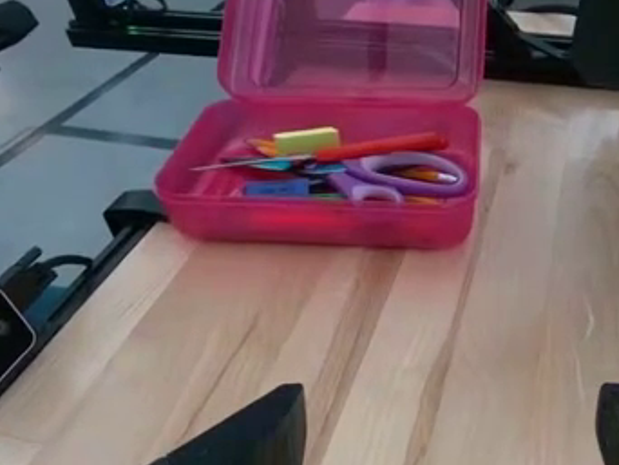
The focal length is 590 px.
So the gripper's too close to the small yellow eraser at x=295, y=142 — which way should it move in the image, up or down?
1. up 2. down
2
What should the robot do to move the small yellow eraser at x=295, y=142 to where the blue eraser at x=268, y=187 is? Give the distances along the camera's left/right, up/down and forward/back.
1. 1 cm to the left, then 4 cm up, then 3 cm back 2. 1 cm to the left, then 4 cm down, then 3 cm back
2
